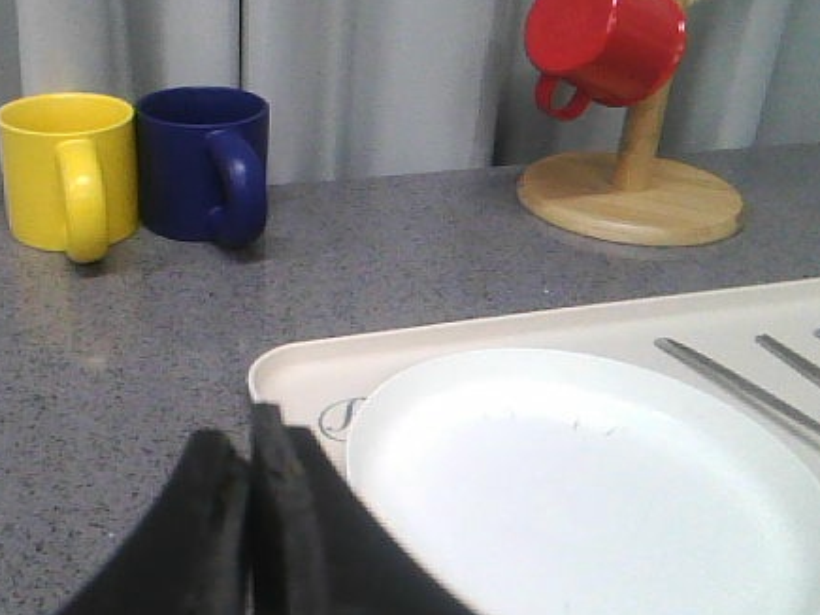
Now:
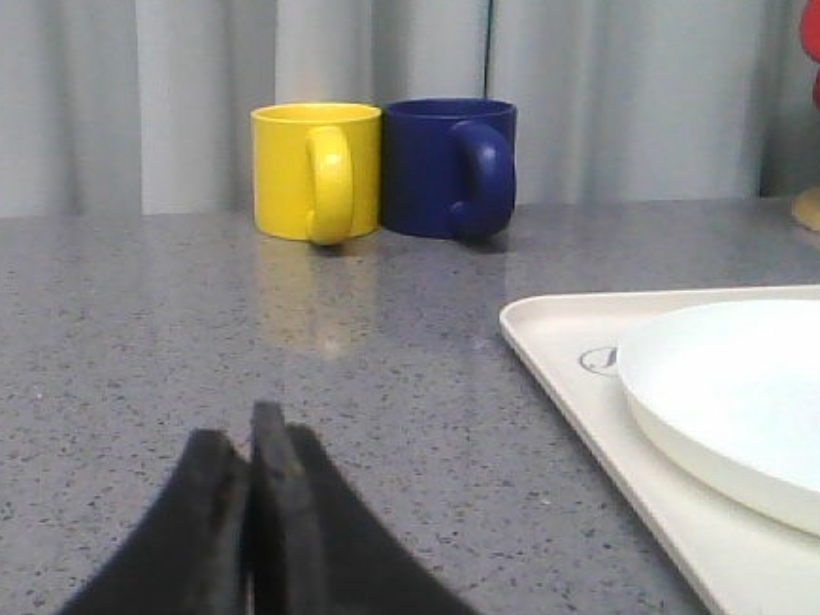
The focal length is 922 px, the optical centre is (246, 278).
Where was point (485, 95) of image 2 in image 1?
[240, 80]
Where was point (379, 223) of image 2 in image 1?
[139, 224]
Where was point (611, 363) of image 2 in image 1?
[346, 423]
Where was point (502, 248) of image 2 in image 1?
[258, 254]
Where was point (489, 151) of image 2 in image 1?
[239, 166]
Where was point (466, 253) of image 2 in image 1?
[223, 264]
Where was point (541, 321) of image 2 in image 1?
[289, 370]
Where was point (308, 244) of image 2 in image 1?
[64, 258]
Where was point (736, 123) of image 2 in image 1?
[473, 100]
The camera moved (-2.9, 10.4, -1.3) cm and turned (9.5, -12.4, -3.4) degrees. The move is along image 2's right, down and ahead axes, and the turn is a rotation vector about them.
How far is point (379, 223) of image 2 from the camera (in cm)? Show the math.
In image 1: (139, 224)
Lens distortion: small
Without the rotation = (139, 224) rotated by (-9.5, 12.4, 3.4) degrees = (338, 377)
Disparity in y = 377 - 223 = 154 px
Pixels from centre = 377 - 278 = 99 px
Depth = (focal length · move down - pixels from centre · move ahead) / disparity = (922 · 10.4 - 99 · (-1.3)) / 154 = (9588.8 - (-128.7)) / 154 = 9717.5 / 154 = 63.1 cm
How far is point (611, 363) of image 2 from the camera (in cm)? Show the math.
In image 1: (346, 423)
Lens distortion: small
Without the rotation = (346, 423) rotated by (-9.5, 12.4, 3.4) degrees = (551, 610)
Disparity in y = 610 - 363 = 247 px
Pixels from centre = 610 - 278 = 332 px
Depth = (focal length · move down - pixels from centre · move ahead) / disparity = (922 · 10.4 - 332 · (-1.3)) / 247 = (9588.8 - (-431.6)) / 247 = 10020.4 / 247 = 40.6 cm
